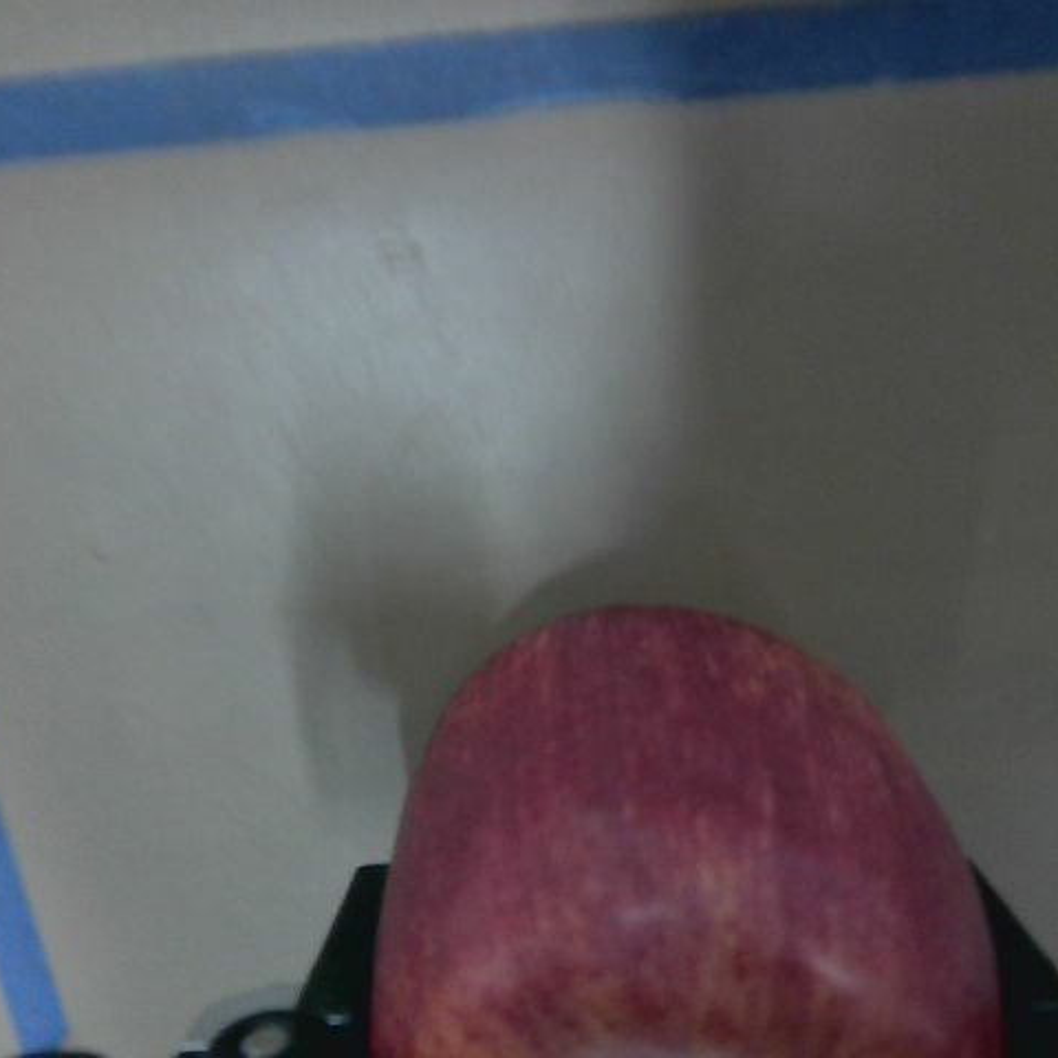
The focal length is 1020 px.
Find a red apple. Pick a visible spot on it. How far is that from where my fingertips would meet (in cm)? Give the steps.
Where the fingertips would meet: pixel (658, 899), depth ~ 16.0 cm
Red apple: pixel (673, 847), depth ~ 12.5 cm
Forward = object depth - fingertip depth = 12.5 - 16.0 = -3.5 cm
Right of the fingertips ~ -0.1 cm
Down from the fingertips ~ -1.9 cm
Total distance = sqrt(forward**2 + right**2 + down**2) = sqrt((-3.5)**2 + (-0.1)**2 + (-1.9)**2) = 4.0 cm
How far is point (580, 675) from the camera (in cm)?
15.2
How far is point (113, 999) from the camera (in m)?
0.199
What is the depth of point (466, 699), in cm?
16.5
